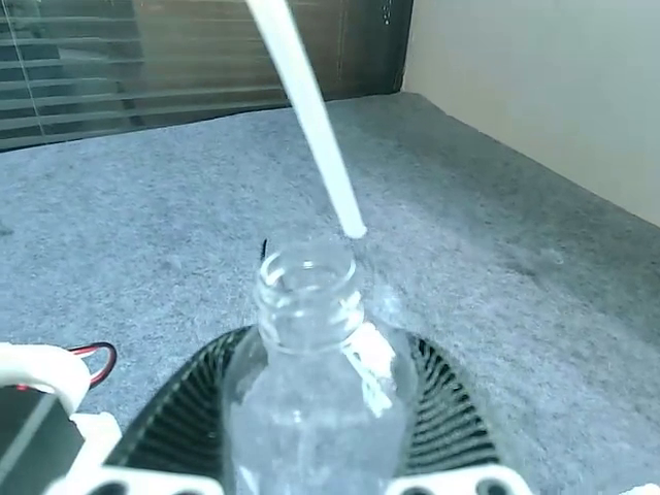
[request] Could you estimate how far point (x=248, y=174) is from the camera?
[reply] 20.2 in
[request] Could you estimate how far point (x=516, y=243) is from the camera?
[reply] 16.8 in
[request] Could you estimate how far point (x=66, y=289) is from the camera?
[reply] 13.8 in
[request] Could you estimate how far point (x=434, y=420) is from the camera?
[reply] 3.6 in
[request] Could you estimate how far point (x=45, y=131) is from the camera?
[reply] 23.6 in
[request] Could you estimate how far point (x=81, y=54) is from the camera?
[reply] 22.8 in
